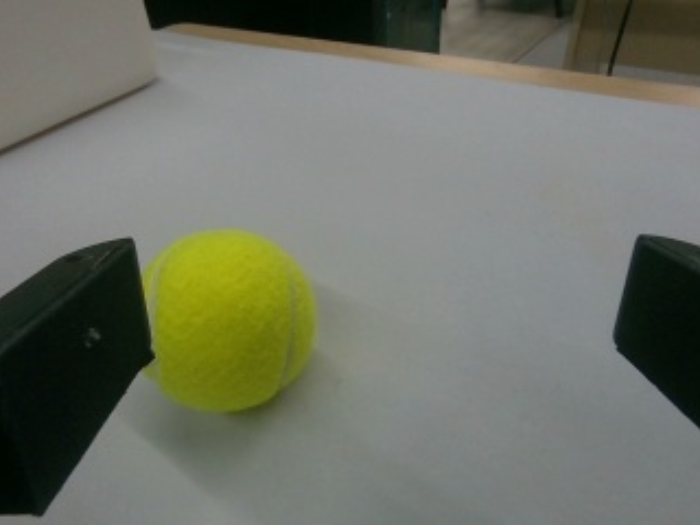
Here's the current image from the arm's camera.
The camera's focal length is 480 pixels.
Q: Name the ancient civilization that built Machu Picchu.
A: The Inca
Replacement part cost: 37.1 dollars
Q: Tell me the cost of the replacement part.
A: 37.1 dollars
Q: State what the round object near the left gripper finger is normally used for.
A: Playing tennis
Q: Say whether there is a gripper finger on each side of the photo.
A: Yes, there is a dark gripper finger on each side.
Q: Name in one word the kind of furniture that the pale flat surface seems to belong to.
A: Table
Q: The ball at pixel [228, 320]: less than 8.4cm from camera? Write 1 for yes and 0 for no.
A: 0
